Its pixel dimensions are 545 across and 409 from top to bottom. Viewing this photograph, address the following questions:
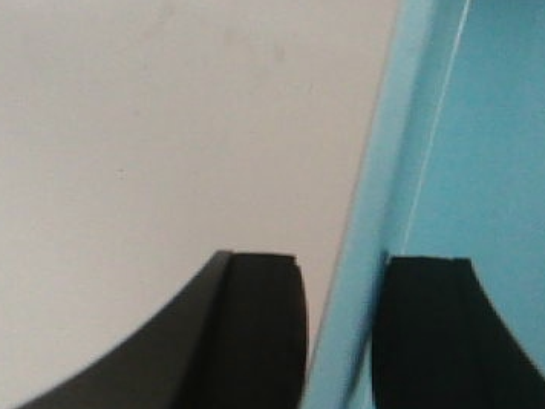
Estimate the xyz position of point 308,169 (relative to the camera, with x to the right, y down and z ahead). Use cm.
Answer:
(1.2, -1.1, 24.4)

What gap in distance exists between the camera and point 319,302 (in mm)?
241

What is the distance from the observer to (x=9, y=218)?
256 millimetres

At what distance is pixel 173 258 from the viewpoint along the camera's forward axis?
246mm

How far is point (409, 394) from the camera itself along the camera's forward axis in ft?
0.28

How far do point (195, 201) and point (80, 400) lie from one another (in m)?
0.17

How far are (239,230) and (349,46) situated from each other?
0.07 m

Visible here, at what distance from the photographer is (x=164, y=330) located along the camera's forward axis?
9.3 cm

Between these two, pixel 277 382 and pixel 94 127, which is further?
pixel 94 127

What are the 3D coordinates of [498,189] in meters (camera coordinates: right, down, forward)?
(0.051, -0.003, 0.169)

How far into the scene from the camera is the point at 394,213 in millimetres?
151

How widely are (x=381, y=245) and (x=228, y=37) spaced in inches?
5.76

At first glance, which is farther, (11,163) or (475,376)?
(11,163)

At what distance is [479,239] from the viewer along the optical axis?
168 mm

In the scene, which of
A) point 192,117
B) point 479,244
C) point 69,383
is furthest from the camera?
point 192,117

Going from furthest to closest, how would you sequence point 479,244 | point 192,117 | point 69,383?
point 192,117
point 479,244
point 69,383

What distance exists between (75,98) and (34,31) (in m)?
0.03

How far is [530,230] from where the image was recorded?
165 millimetres

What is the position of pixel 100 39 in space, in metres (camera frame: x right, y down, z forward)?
(-0.057, -0.055, 0.251)

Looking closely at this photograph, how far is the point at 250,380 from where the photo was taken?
8.9 cm

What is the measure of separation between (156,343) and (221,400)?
1.0 cm

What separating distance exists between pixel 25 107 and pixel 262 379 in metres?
0.19

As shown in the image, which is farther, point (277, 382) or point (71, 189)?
point (71, 189)
